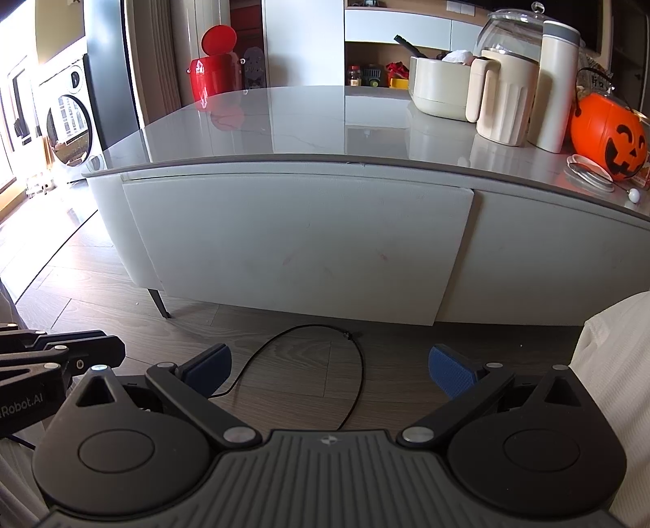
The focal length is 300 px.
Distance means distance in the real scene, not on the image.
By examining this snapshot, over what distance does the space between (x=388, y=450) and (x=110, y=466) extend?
5.5cm

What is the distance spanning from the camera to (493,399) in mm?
71

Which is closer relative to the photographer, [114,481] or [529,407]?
[114,481]

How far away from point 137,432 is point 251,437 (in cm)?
2.6

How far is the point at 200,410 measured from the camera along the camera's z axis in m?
0.064

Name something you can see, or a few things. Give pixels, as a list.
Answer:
- black cable (363, 366)

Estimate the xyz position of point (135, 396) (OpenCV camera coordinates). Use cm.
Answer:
(-6.1, 3.6, 7.4)

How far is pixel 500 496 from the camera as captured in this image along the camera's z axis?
1.38 inches

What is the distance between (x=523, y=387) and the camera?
7.6 centimetres

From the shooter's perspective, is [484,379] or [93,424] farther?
[484,379]

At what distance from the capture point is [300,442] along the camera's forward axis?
0.056 m

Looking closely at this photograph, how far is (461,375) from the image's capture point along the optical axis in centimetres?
9.5

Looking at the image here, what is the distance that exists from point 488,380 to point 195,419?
0.266 feet

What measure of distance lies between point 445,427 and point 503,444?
15mm

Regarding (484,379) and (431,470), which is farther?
(484,379)

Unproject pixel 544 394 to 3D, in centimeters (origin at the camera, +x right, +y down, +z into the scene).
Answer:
(5.8, 3.1, 6.3)

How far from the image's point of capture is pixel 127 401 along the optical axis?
0.198ft

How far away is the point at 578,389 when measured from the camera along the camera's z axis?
0.063 metres
